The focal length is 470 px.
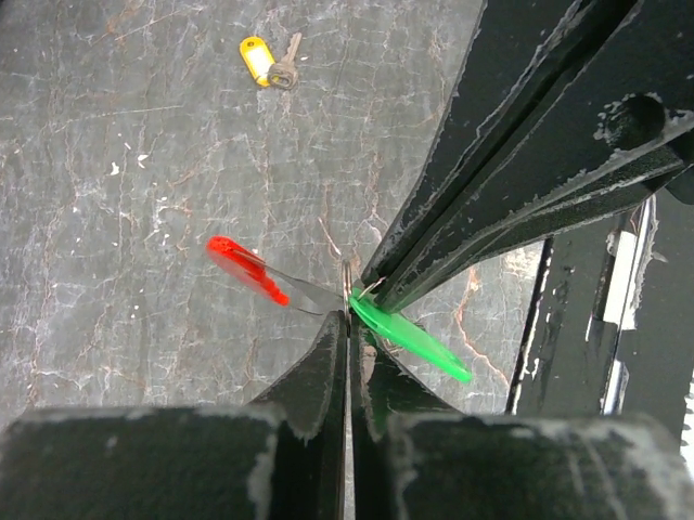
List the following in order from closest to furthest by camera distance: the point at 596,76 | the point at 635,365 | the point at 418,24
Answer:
the point at 596,76, the point at 635,365, the point at 418,24

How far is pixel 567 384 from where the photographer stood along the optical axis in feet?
1.08

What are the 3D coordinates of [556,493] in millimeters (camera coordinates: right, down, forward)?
(13, 15, 30)

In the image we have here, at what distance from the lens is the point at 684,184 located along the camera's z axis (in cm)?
11.6

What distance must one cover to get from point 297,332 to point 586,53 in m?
0.30

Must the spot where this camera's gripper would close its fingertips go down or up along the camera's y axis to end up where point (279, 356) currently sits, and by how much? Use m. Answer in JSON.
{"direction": "down", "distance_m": 0.054}

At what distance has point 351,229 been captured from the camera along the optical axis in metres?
0.36

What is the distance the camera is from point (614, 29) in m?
0.07

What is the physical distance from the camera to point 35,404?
0.36 metres

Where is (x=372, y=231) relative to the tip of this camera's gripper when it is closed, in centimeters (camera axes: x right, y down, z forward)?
(1.9, -4.1, 21.4)

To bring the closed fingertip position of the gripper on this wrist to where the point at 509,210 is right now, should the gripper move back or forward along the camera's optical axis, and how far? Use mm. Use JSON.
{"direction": "back", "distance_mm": 58}

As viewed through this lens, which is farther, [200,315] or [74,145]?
[74,145]

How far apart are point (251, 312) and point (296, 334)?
0.129 feet

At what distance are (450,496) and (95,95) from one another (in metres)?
0.46

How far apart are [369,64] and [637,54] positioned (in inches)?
13.78

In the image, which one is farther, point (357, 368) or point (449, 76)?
point (449, 76)

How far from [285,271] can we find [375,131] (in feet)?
0.44

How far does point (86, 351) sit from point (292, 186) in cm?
20.6

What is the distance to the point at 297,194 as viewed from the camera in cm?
37.4

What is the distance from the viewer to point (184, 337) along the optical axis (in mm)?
362

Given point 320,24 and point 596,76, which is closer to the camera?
point 596,76

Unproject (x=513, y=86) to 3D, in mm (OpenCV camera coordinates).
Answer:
(30, -31, 83)

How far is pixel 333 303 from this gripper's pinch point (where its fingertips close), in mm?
207

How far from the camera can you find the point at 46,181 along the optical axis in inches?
15.56

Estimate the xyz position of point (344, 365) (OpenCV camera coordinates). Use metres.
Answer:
(-0.001, 0.023, 0.103)

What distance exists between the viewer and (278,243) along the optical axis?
368mm

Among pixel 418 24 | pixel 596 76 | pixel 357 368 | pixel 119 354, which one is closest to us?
pixel 596 76
